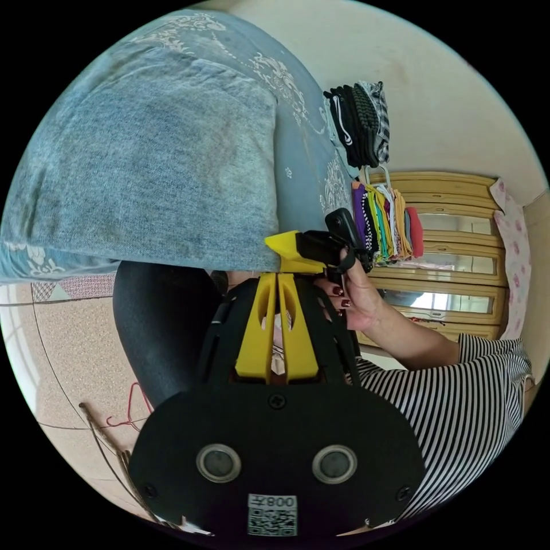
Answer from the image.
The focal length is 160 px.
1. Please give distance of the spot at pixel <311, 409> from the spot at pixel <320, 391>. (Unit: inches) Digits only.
0.3
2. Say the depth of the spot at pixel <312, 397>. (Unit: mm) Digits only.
48
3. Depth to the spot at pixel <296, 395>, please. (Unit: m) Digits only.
0.049
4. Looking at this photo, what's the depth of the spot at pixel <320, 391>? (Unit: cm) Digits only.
5.0
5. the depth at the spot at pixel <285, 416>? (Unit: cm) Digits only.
4.3
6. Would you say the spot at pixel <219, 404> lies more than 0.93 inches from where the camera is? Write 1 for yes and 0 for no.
1
